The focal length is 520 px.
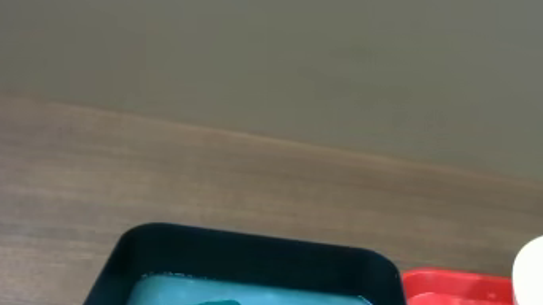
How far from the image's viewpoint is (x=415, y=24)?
548 mm

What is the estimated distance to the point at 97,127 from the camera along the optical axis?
581mm

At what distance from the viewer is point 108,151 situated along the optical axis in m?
0.536

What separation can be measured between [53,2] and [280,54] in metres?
0.235

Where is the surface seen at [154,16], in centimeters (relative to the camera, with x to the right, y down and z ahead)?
(-11.8, -13.9, 57.6)

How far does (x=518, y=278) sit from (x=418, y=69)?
280 millimetres

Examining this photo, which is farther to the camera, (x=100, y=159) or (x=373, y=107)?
(x=373, y=107)

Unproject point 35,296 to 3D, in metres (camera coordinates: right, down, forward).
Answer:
(-0.149, 0.093, 0.346)

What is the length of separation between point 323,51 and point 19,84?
1.107ft

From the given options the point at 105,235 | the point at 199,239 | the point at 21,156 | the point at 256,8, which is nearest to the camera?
the point at 199,239

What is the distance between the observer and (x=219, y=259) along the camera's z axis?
36.6 centimetres

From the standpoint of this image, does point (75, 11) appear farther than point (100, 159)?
Yes

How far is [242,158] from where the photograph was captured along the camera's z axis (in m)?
0.564

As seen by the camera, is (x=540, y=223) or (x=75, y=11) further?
(x=75, y=11)

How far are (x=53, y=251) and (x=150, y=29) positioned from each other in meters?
0.279

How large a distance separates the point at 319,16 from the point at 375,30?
6.1 centimetres

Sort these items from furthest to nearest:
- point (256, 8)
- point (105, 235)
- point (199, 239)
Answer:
point (256, 8) > point (105, 235) > point (199, 239)

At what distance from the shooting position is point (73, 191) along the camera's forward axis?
0.465 metres

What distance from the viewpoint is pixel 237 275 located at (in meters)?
0.370

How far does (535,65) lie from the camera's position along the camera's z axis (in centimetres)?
55.1

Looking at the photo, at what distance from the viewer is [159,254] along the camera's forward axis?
367mm

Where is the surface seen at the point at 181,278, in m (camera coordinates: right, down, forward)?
(-0.062, 0.090, 0.370)

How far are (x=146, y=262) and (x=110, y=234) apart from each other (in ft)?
0.209
